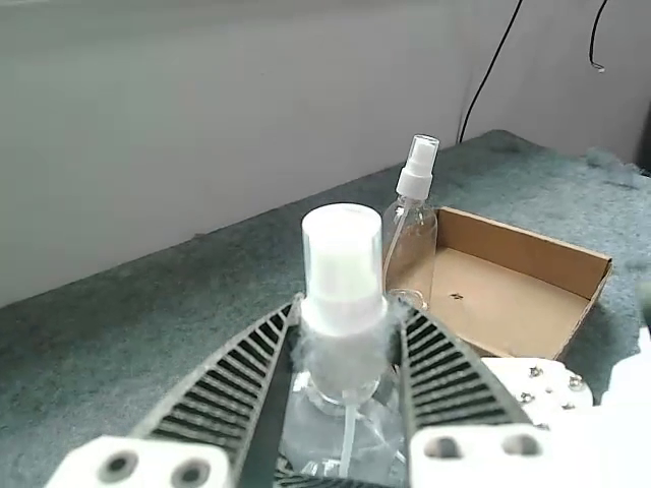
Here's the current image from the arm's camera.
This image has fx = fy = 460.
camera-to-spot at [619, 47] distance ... 89 cm
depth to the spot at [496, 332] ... 35 cm
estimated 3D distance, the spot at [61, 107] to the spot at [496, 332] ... 39 cm
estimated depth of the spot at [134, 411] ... 31 cm
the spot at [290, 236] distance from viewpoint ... 49 cm
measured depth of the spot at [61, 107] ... 38 cm
